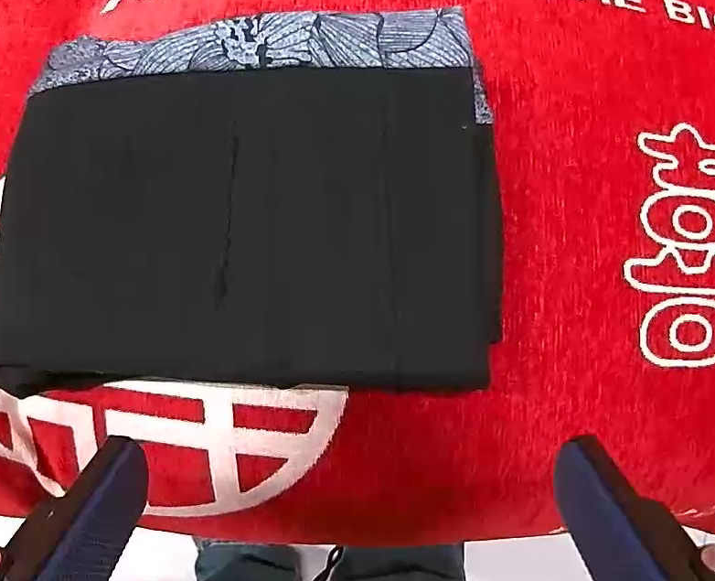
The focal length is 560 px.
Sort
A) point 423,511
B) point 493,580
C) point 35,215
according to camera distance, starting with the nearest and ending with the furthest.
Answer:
point 35,215
point 423,511
point 493,580

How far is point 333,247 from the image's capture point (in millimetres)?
262

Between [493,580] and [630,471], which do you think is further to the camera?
[493,580]

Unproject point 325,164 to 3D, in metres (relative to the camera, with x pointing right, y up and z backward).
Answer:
(-0.015, 0.060, -0.267)

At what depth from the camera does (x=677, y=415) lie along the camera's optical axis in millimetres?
325

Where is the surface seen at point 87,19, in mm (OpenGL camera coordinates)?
(-229, 231, -403)

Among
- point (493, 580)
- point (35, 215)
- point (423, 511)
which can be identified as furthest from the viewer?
point (493, 580)

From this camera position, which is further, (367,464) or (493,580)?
(493,580)

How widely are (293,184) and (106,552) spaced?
200mm

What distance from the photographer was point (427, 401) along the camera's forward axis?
1.055 ft

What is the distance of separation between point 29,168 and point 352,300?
0.652ft

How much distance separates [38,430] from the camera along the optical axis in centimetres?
34.6

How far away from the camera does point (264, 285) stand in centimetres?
26.1

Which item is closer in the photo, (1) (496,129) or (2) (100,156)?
(2) (100,156)

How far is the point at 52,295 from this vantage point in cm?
26.6

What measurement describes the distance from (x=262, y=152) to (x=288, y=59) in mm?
53

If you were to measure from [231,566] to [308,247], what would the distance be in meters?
0.53

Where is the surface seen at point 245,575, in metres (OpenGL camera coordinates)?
(-0.132, -0.340, -0.605)

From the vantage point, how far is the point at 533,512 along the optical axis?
0.34 m

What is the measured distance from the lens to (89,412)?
0.33 meters

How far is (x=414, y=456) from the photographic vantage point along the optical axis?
325mm

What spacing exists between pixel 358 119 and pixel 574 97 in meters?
0.17

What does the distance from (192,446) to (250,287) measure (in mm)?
126
